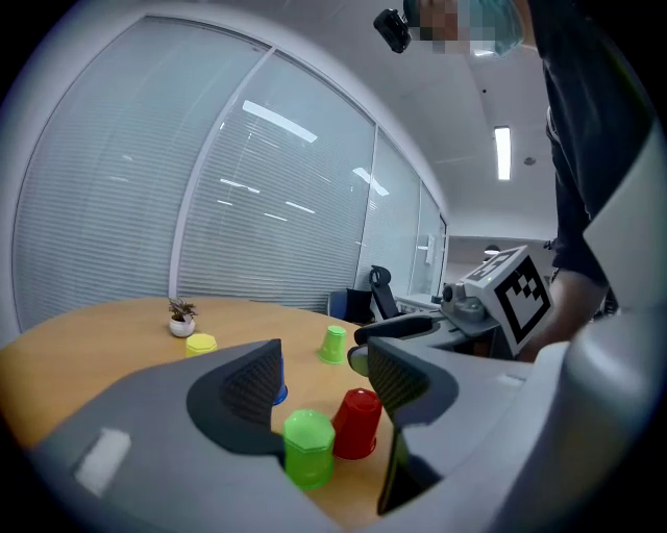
Q: How far into the scene is pixel [347, 238], counting from the camera in centimetres? Round it.
A: 110 cm
Q: Which has more distance from the camera: pixel [427, 156] or pixel [245, 263]?
A: pixel [427, 156]
Q: is pixel [261, 199] closer than 180 cm to the camera
A: yes
Q: What is the depth value of pixel [424, 258] in centimetres? Round it.
A: 223 cm
Q: Next, the distance between pixel [347, 238] and pixel [428, 288]. I need it in centimetres. Round it.
A: 230 cm
Q: For this photo, is pixel [428, 288] or pixel [356, 238] closer to the camera?
A: pixel [356, 238]
Q: Next, the distance between pixel [261, 199] and pixel [424, 258]. I need it in centimetres. Round it.
A: 236 cm
